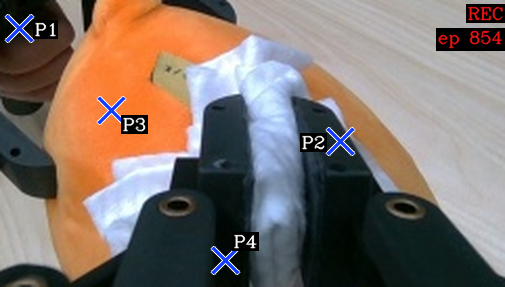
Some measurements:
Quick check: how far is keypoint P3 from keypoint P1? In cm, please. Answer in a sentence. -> The 3D distance between keypoint P3 and keypoint P1 comes to 12 cm.
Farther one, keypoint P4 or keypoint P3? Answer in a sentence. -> Of the pair keypoint P4 and keypoint P3, the one farther out is keypoint P3.
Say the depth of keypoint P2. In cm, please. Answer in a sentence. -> Keypoint P2 lies at roughly 9 cm from the camera.
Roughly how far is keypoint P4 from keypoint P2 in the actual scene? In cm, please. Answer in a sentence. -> The real-world distance between keypoint P4 and keypoint P2 is approximately 3 cm.
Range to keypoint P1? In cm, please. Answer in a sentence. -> Along the camera's viewing axis, keypoint P1 is 21 cm out.
